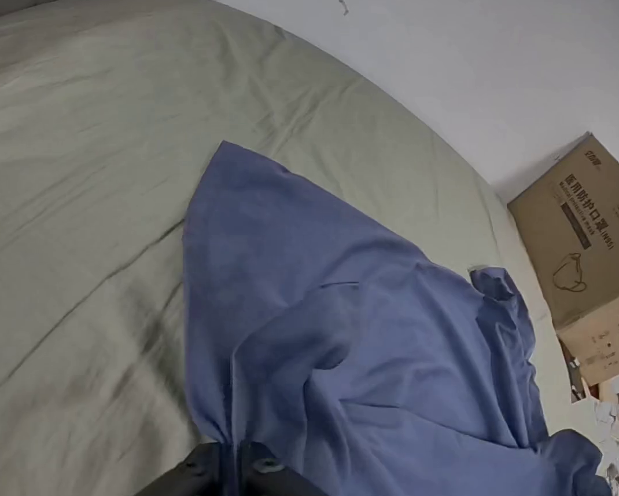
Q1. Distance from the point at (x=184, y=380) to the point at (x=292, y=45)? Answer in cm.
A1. Looks like 87.1 centimetres.

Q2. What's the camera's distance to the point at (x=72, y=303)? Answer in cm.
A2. It's 15.5 centimetres away.

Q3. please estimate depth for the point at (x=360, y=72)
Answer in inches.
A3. That's 38.8 inches.

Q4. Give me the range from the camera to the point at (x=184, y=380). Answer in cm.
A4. Maybe 16.8 centimetres.

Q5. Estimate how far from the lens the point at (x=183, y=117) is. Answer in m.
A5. Roughly 0.325 metres from the viewpoint.

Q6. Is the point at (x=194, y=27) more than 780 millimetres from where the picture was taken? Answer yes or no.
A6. No

